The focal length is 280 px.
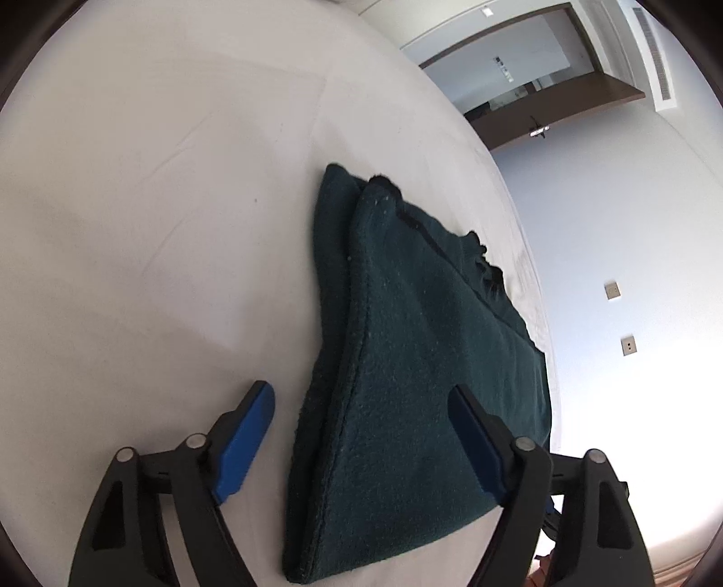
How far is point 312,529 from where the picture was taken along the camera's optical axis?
0.090m

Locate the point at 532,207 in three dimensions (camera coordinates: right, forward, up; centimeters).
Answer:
(108.9, 144.7, 68.1)

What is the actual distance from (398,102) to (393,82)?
0.102 meters

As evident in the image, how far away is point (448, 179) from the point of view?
36.2 centimetres

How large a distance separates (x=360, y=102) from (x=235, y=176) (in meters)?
0.224

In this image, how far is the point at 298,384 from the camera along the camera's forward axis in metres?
0.116

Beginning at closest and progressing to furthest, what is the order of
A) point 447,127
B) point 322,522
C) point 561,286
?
point 322,522, point 447,127, point 561,286

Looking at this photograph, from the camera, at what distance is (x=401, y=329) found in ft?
0.507

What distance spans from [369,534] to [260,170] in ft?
0.638

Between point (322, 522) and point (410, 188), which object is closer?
point (322, 522)

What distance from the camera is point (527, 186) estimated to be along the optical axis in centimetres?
149.1

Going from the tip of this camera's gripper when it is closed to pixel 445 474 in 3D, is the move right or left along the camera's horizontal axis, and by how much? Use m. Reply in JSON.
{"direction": "right", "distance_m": 0.054}

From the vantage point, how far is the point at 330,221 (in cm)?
14.8

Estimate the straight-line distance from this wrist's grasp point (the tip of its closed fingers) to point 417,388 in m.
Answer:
0.039

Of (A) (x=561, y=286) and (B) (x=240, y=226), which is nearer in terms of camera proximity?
(B) (x=240, y=226)

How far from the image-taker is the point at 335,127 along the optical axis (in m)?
0.193

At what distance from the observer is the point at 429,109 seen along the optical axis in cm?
48.3

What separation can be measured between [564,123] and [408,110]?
2.009 meters

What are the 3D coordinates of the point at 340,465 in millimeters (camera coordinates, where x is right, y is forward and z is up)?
(-9, 108, -65)

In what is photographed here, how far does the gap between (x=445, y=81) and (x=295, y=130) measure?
10.501ft

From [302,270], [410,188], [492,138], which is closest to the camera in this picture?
[302,270]

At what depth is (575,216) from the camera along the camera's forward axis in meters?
1.223

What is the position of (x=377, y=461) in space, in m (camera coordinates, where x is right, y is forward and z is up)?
(0.007, 0.121, -0.071)

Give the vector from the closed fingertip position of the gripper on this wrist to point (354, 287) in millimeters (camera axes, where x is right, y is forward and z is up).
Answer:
(-3, 8, 48)

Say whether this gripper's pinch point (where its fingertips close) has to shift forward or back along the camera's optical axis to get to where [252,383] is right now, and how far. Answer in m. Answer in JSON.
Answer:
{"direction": "back", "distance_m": 0.030}

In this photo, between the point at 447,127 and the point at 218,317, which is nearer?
the point at 218,317

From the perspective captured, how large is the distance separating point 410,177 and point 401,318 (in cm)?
18.5
